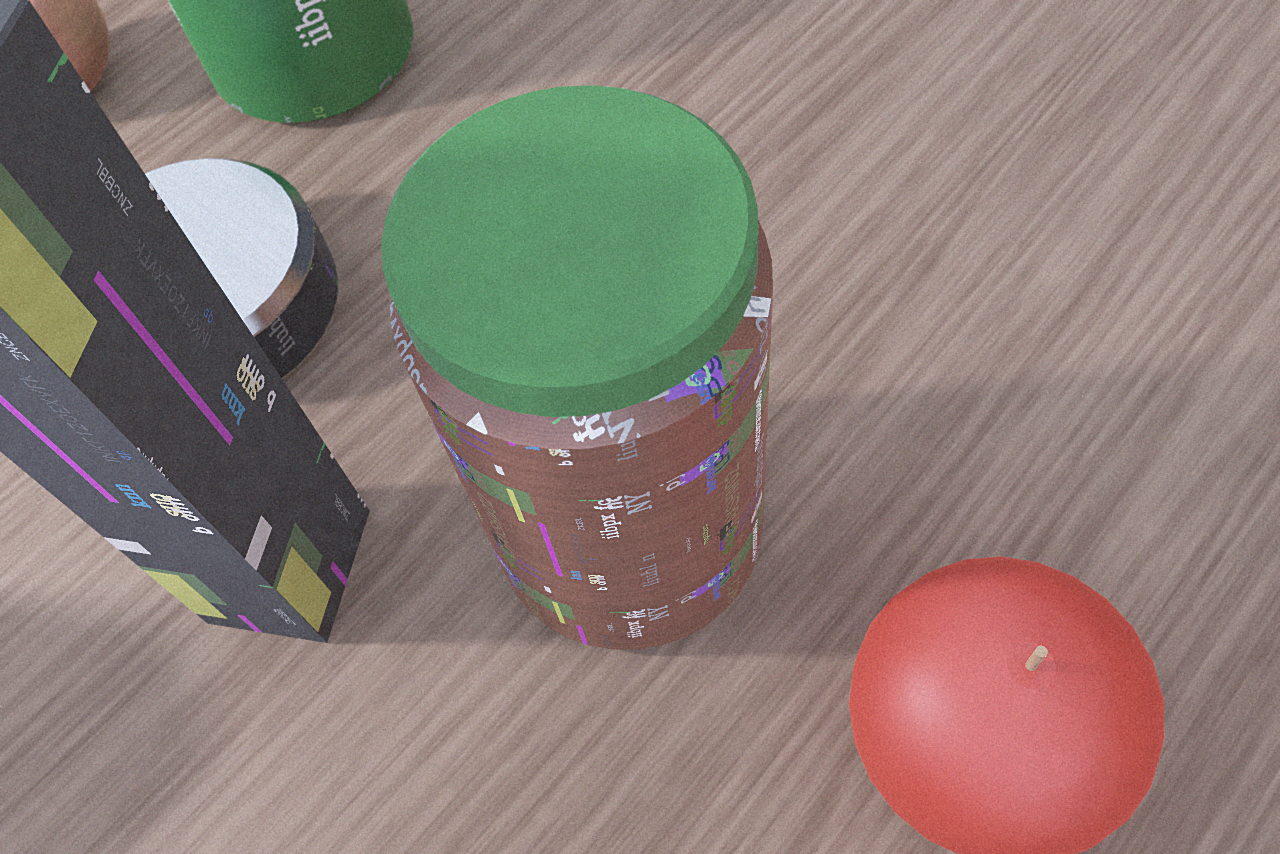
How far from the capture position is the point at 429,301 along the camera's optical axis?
218mm

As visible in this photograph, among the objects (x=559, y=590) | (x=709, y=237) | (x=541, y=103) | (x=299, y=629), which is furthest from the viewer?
(x=299, y=629)

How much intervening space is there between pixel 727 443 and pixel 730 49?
252 mm

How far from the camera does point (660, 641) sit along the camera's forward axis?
328mm

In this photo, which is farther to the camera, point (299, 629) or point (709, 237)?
point (299, 629)

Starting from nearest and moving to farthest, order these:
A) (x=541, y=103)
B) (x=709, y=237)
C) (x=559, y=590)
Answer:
(x=709, y=237) → (x=541, y=103) → (x=559, y=590)

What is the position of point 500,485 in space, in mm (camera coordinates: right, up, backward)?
(-30, -13, -248)

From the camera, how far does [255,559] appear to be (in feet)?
0.960

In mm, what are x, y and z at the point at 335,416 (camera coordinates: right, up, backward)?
(-101, 3, -383)

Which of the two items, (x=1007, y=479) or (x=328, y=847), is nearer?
(x=328, y=847)

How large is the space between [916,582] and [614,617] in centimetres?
7.9

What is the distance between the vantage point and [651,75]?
44.7 centimetres

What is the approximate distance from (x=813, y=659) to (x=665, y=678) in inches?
1.68

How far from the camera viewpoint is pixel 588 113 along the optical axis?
238 millimetres

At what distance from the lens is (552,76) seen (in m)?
0.451

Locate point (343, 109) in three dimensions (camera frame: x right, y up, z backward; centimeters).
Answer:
(-11.3, 12.1, -44.1)

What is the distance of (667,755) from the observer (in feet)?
1.055

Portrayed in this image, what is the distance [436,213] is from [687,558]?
0.349 feet

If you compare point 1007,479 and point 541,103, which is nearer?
point 541,103

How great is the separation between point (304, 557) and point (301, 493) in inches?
0.77

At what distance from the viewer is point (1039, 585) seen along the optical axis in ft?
0.893

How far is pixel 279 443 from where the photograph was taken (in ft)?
0.977

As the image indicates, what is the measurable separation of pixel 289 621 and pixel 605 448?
0.151 m
